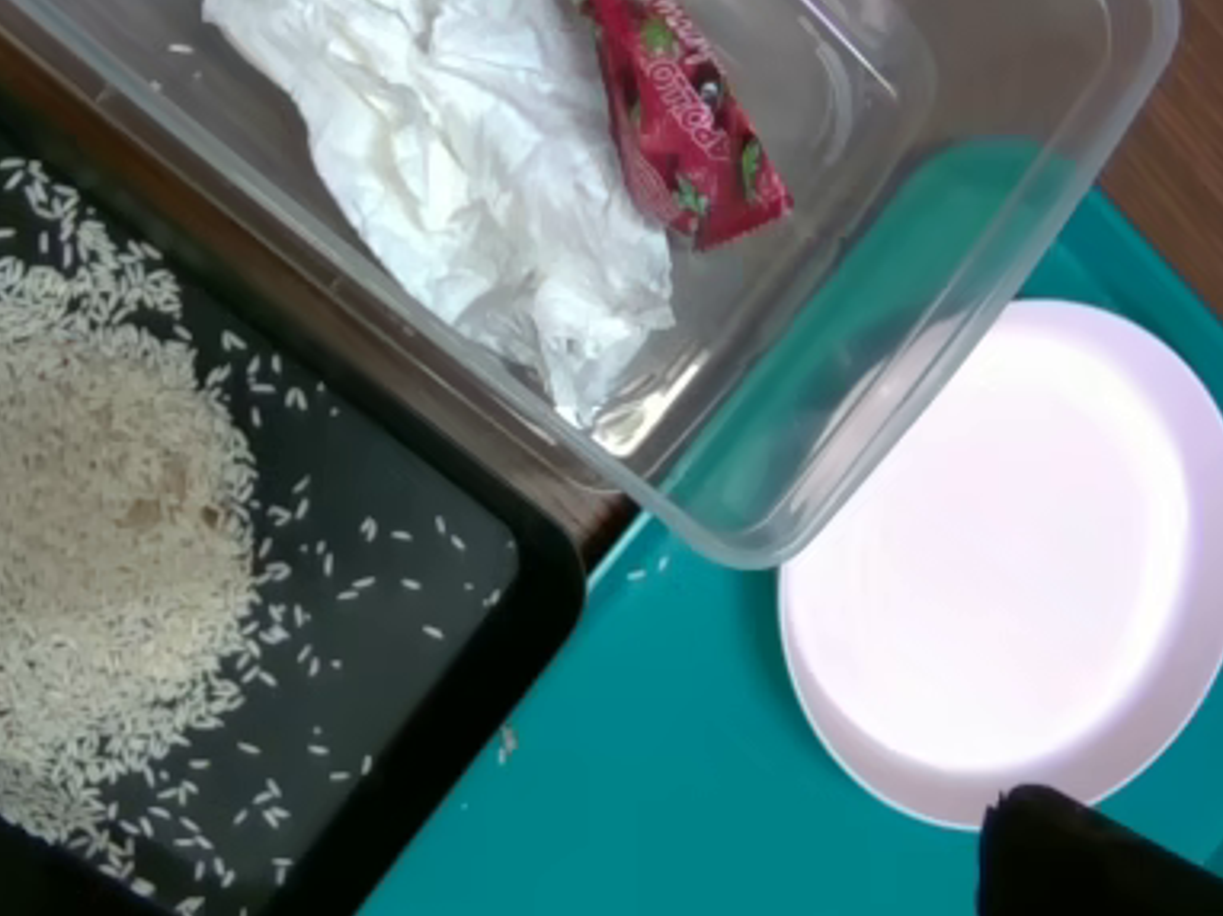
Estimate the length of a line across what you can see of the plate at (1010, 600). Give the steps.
Real size ≈ 18.6 cm
Edges: (865, 783), (1205, 392)
Size in the image = √((1205 − 865)² + (783 − 392)²) = 518 px
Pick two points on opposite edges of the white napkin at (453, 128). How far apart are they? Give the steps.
Real size ≈ 8.6 cm
Edges: (343, 207), (586, 35)
Size in the image = √((586 − 343)² + (207 − 35)²) = 298 px
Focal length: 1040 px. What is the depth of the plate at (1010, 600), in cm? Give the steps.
Depth = focal length × real size ÷ size in the image = 1040 × 18.6 ÷ 518 = 37.3 cm
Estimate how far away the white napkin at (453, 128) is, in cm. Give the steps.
Depth = focal length × real size ÷ size in the image = 1040 × 8.6 ÷ 298 = 30.0 cm
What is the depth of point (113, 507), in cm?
31.3
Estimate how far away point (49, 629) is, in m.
0.313
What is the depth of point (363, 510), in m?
0.331
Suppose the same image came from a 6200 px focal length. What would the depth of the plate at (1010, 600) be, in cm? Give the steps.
Depth = focal length × real size ÷ size in the image = 6200 × 18.6 ÷ 518 = 222.6 cm
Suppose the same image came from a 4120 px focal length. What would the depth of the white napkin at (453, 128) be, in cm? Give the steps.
Depth = focal length × real size ÷ size in the image = 4120 × 8.6 ÷ 298 = 118.9 cm
